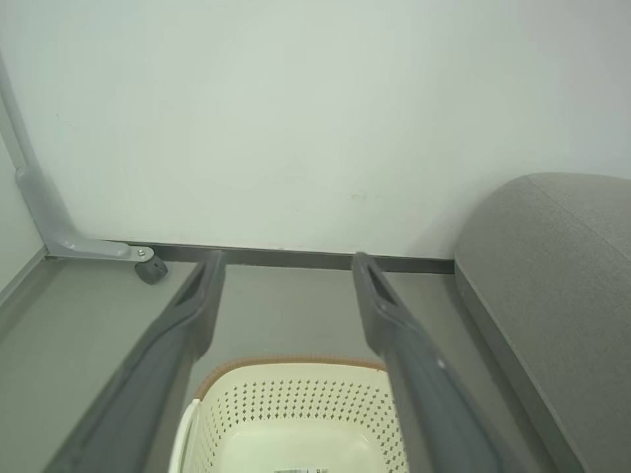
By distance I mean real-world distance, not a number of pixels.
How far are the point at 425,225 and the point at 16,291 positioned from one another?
0.864 m

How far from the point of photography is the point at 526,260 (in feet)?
1.837

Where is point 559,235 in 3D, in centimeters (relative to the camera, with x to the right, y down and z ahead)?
(38.3, -0.1, 52.1)

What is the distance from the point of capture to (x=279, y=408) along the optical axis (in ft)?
1.621

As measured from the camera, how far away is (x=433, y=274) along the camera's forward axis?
0.862 m

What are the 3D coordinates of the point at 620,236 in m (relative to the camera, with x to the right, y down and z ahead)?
(0.431, 0.000, 0.468)

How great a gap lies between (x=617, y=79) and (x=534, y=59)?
0.181 m

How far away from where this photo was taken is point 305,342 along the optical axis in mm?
636

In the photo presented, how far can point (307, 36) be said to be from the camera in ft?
1.645

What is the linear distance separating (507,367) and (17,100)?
0.988 meters

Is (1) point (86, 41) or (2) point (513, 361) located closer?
(1) point (86, 41)

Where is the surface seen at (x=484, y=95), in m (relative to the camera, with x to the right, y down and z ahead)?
(0.300, -0.251, 0.592)

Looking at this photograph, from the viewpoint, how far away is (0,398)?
1.416 ft

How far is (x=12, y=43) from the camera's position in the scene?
0.441 meters

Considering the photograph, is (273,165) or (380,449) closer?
(380,449)

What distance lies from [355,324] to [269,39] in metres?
0.560

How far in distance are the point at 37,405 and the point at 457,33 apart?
35.20 inches

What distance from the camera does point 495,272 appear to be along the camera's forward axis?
2.041 feet

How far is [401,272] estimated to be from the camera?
849mm

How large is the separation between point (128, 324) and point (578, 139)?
0.968 metres
